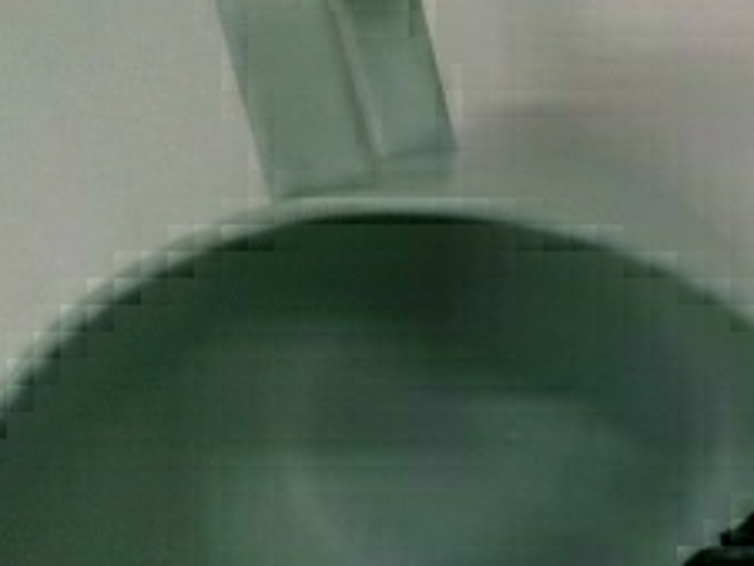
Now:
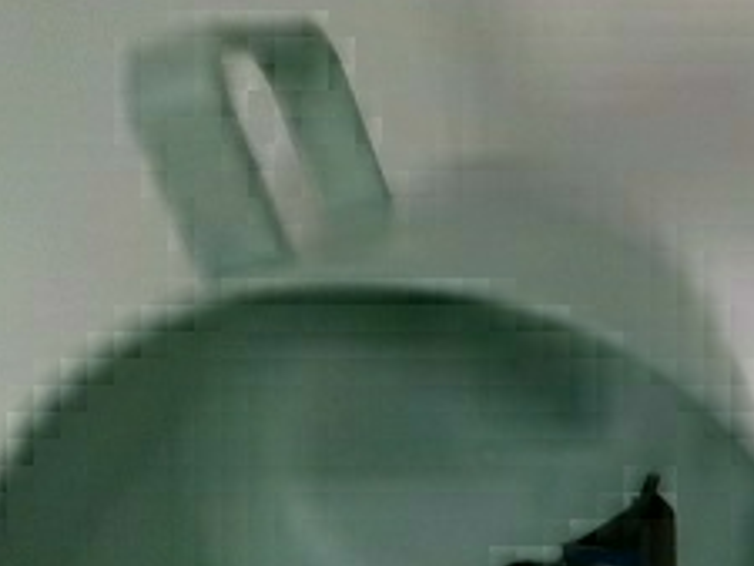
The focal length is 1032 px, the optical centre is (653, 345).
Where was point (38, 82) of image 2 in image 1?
out of view
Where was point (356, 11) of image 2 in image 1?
out of view
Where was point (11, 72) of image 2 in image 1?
out of view
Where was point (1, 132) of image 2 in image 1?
out of view
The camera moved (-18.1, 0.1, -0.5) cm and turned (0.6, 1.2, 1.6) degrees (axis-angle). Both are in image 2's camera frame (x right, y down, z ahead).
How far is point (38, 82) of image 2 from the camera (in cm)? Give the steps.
In image 1: out of view, so can't triangulate
Depth ≈ 22.2 cm
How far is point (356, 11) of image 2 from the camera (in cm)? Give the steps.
In image 1: out of view, so can't triangulate
Depth ≈ 22.7 cm
